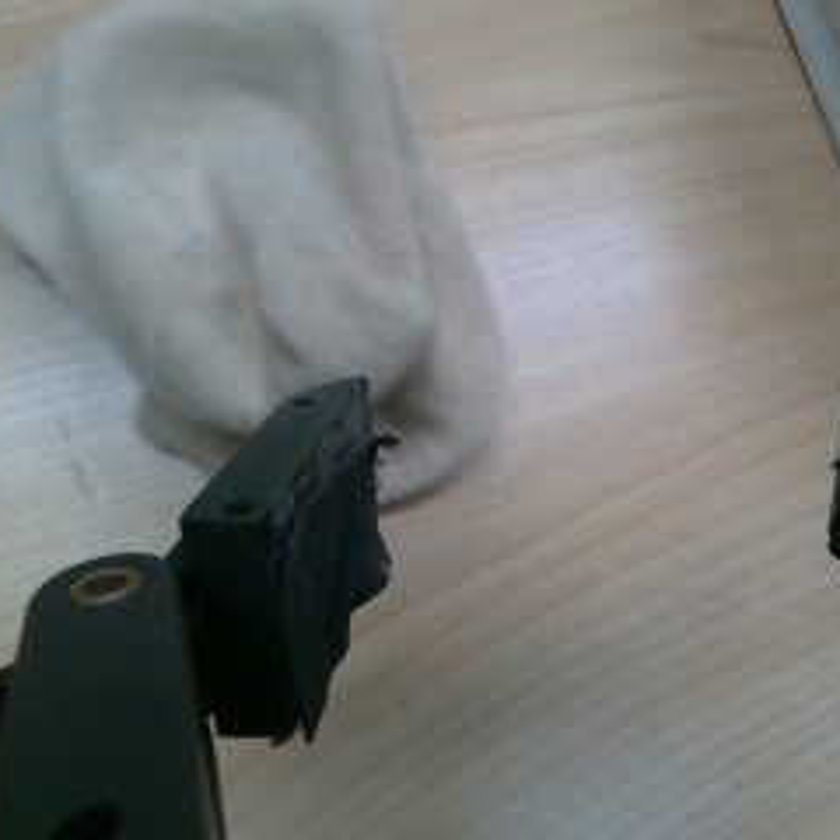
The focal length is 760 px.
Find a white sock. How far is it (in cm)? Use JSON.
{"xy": [236, 264], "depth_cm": 12.5}
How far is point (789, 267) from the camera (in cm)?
19.3
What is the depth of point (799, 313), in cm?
19.2
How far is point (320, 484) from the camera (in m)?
0.081
